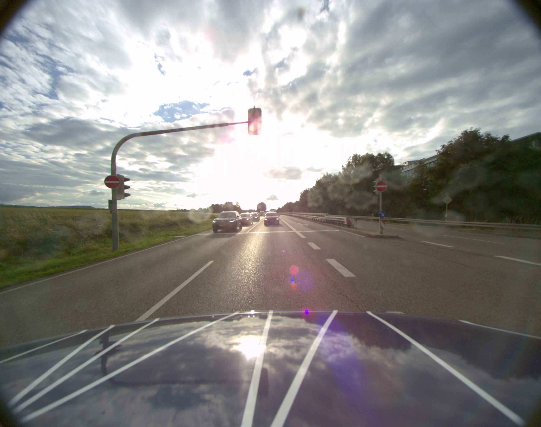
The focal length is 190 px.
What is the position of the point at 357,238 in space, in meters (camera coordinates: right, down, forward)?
(4.87, 1.30, 10.72)

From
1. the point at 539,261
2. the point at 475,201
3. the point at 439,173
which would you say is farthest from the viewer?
the point at 439,173

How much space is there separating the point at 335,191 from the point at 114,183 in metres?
40.1

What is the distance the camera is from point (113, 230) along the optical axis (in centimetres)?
1216

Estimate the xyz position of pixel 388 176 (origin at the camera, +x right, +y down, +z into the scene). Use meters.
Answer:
(20.01, -6.68, 32.48)

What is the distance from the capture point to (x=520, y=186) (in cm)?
1382

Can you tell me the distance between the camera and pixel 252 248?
28.5 ft

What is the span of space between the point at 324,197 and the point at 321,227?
4313cm

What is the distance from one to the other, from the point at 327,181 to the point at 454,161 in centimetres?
4279

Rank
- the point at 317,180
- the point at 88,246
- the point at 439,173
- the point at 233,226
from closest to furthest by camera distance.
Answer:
1. the point at 88,246
2. the point at 233,226
3. the point at 439,173
4. the point at 317,180

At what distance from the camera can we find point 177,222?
2045cm

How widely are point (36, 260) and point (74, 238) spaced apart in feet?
7.86

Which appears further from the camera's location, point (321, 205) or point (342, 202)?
point (321, 205)

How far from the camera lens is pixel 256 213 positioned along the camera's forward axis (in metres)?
33.0

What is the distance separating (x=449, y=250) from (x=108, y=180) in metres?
14.5

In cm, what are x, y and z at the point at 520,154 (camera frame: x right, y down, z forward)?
(1884, -463, 1438)

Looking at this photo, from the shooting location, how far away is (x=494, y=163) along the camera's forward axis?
15484 mm

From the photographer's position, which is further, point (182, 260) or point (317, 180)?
point (317, 180)

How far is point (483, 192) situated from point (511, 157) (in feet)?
9.85

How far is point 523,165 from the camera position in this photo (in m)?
14.3

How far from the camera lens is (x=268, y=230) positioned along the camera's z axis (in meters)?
15.7

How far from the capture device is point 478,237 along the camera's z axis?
39.0 feet

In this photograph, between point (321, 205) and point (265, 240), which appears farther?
point (321, 205)
